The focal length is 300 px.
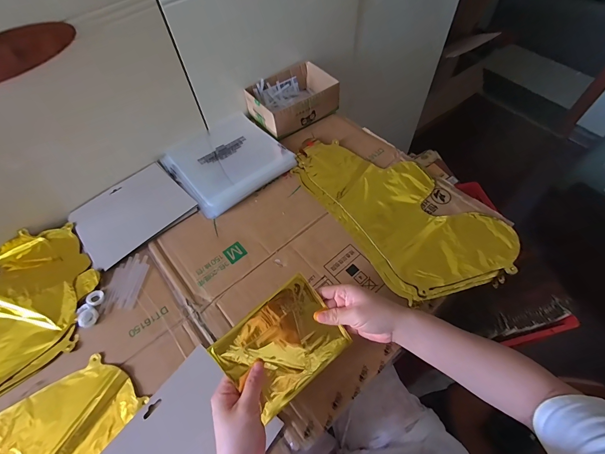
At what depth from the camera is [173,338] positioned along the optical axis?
0.466 metres

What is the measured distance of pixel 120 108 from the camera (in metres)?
0.609

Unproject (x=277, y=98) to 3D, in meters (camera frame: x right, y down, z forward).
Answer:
(-0.057, -0.304, 0.714)

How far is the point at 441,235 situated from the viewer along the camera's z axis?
0.543 m

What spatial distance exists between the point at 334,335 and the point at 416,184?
0.362 meters

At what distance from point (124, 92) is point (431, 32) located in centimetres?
108.1

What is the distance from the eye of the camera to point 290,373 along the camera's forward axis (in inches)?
15.04

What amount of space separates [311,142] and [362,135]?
0.388ft

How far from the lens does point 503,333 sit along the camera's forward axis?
27.43 inches

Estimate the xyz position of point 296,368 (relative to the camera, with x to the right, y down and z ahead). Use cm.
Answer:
(-0.7, 18.0, 38.4)

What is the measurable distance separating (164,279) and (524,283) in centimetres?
81.1

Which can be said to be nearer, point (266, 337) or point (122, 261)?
point (266, 337)

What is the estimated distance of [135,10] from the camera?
54.7 centimetres

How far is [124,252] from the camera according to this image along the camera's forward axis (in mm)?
550

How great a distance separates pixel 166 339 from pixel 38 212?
367 mm

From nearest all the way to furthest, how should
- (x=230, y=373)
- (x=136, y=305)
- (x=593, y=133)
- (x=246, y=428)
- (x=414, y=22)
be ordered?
1. (x=246, y=428)
2. (x=230, y=373)
3. (x=136, y=305)
4. (x=414, y=22)
5. (x=593, y=133)

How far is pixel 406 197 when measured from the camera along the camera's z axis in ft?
1.929

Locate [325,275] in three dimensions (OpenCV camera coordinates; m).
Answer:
(0.038, 0.082, 0.510)

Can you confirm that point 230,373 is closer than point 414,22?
Yes

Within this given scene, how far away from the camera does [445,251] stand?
53.0 cm

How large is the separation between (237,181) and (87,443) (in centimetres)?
45.9

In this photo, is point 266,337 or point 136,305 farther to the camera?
point 136,305

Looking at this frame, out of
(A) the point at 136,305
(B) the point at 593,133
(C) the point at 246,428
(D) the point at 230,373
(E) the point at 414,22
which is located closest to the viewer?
(C) the point at 246,428
